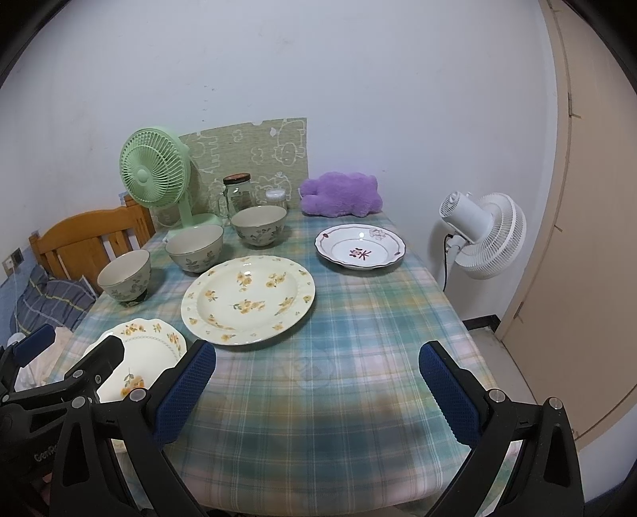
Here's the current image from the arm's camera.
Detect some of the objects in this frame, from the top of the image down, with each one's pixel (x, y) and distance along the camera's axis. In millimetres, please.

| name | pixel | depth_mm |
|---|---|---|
| green electric fan | [155, 164] | 419 |
| purple plush cushion | [333, 194] | 638 |
| glass jar | [237, 195] | 574 |
| glass jar | [274, 197] | 635 |
| floral ceramic bowl | [259, 226] | 468 |
| white electric fan | [490, 230] | 574 |
| white red floral plate | [354, 246] | 512 |
| floral ceramic bowl | [196, 249] | 481 |
| floral ceramic bowl | [126, 277] | 398 |
| yellow floral plate | [247, 300] | 381 |
| yellow floral plate | [151, 347] | 284 |

